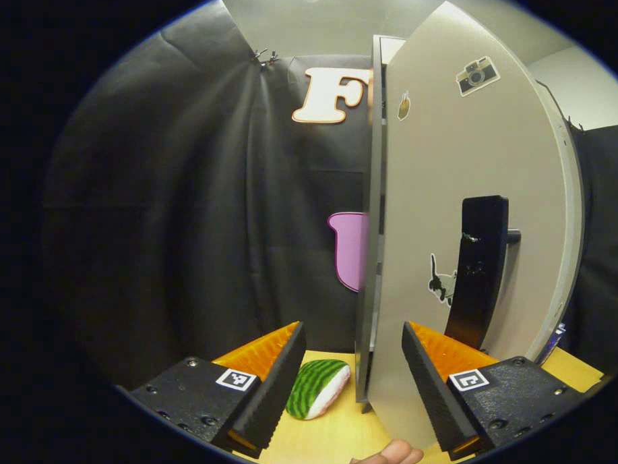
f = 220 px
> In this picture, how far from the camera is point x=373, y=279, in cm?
28.9 cm
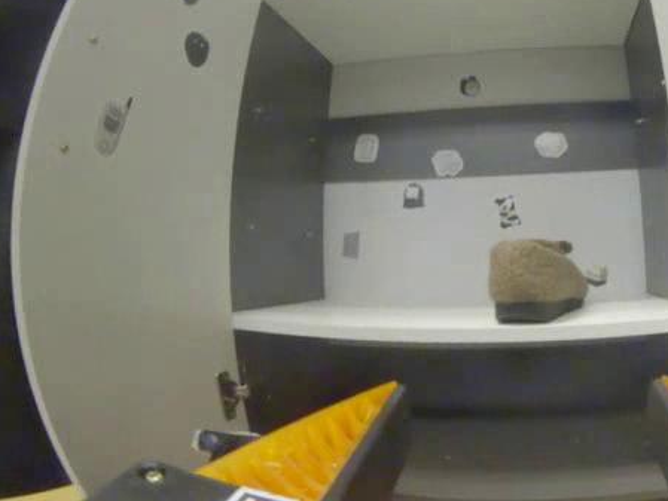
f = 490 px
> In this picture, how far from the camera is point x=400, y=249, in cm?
74.9 cm
